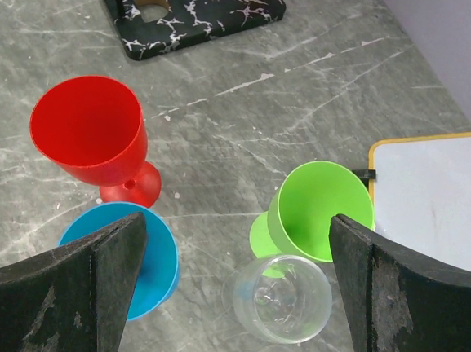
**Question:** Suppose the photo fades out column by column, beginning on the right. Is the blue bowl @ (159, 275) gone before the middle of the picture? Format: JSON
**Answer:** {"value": "no"}

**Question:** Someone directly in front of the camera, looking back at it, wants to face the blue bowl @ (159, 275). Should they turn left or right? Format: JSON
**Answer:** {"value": "right"}

